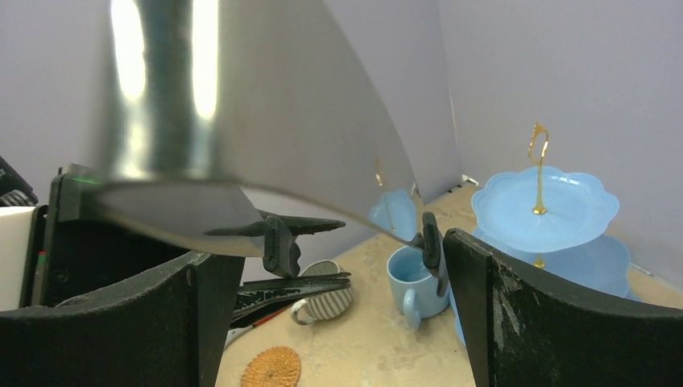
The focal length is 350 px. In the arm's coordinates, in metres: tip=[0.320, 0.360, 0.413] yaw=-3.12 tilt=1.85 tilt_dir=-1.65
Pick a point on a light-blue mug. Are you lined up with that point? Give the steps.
Light-blue mug: pixel (415, 286)
Where the gripper would land if lowered straight down: below the picture
Error right in the picture ≈ -0.003 m
Error up in the picture ≈ 0.261 m
Picture right, in the arm's axes = (cos(yaw), sin(yaw)) = (cos(-3.12), sin(-3.12)) = (-1.000, -0.022)
Picture up, in the arm's axes = (-sin(yaw), cos(yaw)) = (0.022, -1.000)
Move = error right × picture right + error up × picture up = -0.003 × (-1.000, -0.022) + 0.261 × (0.022, -1.000) = (0.009, -0.261) m
Target = tip + move = (0.320, 0.360) + (0.009, -0.261) = (0.329, 0.099) m
Distance to move = √(0.009² + (-0.261)²) = 0.261 m
Lined up (within 0.02 m)? 0.261 ≥ 0.02, so no
